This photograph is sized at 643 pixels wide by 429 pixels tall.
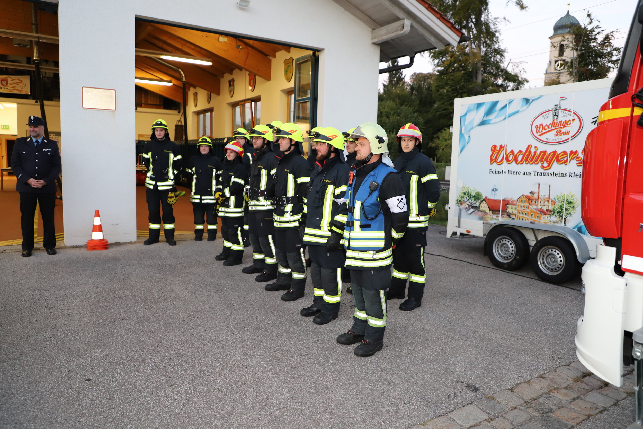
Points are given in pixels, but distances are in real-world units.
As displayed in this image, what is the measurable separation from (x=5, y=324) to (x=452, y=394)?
429cm

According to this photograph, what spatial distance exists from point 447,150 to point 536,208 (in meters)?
23.8

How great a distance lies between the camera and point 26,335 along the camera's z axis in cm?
421

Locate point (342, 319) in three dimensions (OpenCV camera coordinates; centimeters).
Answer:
(23, 117, 496)

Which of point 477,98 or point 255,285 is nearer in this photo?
point 255,285

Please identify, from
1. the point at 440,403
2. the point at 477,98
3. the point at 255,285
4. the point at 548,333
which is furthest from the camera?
the point at 477,98

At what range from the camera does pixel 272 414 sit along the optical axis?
3055mm

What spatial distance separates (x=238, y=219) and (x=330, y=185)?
117 inches

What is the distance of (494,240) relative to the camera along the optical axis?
7.49 m

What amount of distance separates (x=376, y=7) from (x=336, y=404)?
27.8 feet

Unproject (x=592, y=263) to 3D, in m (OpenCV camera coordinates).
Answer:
(1.71, 0.31, 2.81)

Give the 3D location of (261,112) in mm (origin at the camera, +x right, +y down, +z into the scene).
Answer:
(-2115, -3621, 15750)

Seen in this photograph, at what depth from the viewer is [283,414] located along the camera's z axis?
307 cm

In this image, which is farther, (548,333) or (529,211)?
(529,211)

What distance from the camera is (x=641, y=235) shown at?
2.58m

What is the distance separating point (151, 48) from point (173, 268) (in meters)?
13.8

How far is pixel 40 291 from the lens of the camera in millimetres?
5496

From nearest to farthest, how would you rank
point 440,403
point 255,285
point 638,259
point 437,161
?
point 638,259, point 440,403, point 255,285, point 437,161

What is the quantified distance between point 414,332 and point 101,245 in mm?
5702

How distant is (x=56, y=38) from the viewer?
11.7 metres

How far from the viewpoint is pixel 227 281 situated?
6309mm

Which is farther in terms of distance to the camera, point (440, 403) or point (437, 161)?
point (437, 161)

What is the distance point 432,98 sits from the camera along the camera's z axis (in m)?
43.5
